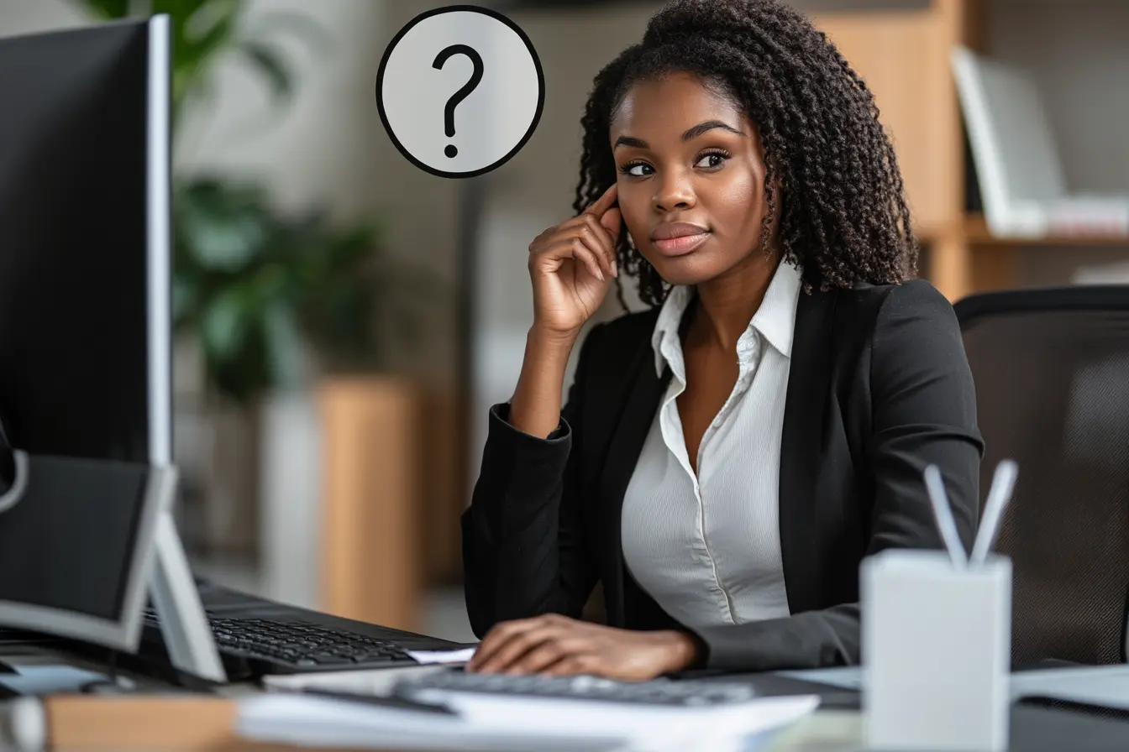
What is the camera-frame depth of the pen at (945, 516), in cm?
187.5
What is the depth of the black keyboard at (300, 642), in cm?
217.7
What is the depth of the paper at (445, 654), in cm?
217.4
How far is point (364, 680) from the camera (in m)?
2.075
